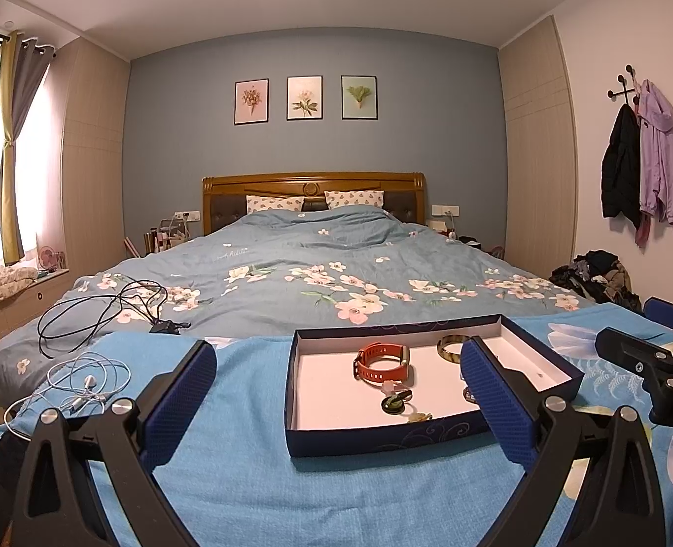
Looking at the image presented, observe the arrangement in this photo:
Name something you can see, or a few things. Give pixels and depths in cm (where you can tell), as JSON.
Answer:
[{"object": "duvet", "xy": [334, 262]}, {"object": "box", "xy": [383, 442], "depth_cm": 21.4}]

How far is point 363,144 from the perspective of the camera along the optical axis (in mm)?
2298

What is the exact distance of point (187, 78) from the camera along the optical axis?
206.5 cm

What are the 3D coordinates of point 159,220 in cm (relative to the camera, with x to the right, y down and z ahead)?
(-161.2, -45.7, 239.1)

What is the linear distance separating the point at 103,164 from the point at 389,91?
2.575m

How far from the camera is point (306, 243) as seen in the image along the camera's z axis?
4.787 feet

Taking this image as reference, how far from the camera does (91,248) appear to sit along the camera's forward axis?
1.922m

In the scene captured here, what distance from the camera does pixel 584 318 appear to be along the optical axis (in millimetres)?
412

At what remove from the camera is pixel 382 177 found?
2302 mm

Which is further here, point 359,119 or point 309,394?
point 359,119

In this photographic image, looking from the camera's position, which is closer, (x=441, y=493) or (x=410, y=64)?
(x=441, y=493)

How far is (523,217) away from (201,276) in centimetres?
246.5

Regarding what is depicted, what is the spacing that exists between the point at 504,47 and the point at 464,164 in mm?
1311

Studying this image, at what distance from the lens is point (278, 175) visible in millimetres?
2294

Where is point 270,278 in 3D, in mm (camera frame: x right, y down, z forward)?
(-175, 15, 802)

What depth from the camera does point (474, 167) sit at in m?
2.364

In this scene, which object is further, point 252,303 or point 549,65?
point 549,65

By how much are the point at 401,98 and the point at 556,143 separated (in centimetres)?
132.5
